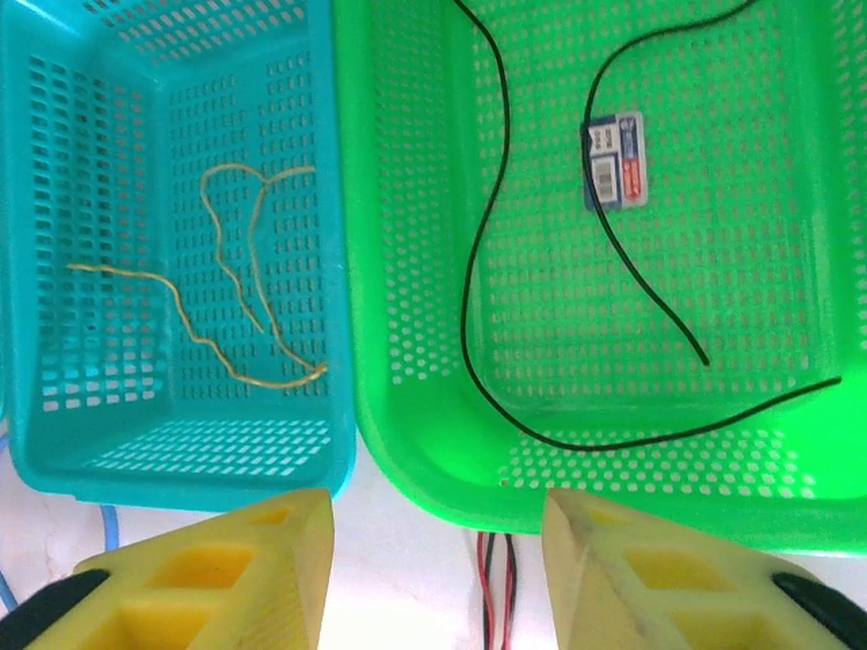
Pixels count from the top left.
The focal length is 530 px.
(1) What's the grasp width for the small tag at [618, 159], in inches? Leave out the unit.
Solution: 1.2
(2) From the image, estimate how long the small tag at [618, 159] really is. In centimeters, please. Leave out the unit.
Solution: 5.4
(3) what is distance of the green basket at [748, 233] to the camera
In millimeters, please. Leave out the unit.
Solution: 283
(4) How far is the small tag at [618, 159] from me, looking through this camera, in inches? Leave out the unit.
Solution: 12.1
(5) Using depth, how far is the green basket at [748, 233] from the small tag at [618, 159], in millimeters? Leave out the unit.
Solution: 81
